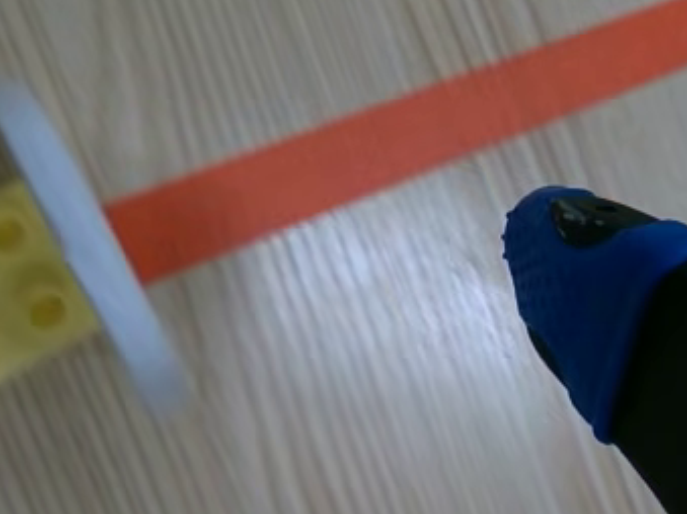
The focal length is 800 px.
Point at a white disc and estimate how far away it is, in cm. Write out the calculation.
Pixel: (59, 187)
Edges: (5, 85), (174, 406)
Span in pixels = √((174 − 5)² + (406 − 85)²) = 363 px
Real span ≈ 8.1 cm
Distance from the camera = focal length × real span ÷ span in pixels = 800 × 8.1 ÷ 363 = 17.9 cm
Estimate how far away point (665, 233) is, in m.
0.09
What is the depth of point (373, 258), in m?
0.20
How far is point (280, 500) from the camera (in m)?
0.19
